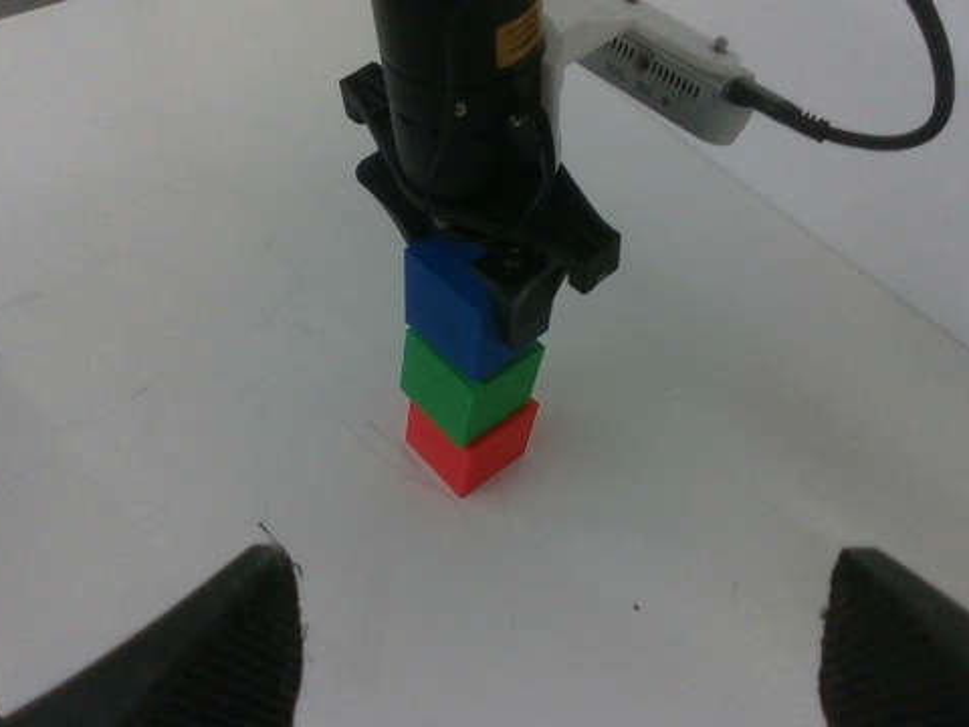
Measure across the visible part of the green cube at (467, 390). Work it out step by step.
Physical size ~ 6.6 cm
Edges: (402, 384), (527, 397)
Size in the image = sqrt((527 - 402)**2 + (397 - 384)**2) = 126 px
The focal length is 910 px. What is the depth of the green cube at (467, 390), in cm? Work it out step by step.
Depth = focal length * physical size / size in the image = 910 * 6.6 / 126 = 47.7 cm
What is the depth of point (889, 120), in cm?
63.1
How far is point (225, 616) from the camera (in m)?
0.093
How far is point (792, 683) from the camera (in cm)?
47.7
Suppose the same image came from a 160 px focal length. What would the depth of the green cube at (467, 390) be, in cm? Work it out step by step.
Depth = focal length * physical size / size in the image = 160 * 6.6 / 126 = 8.4 cm
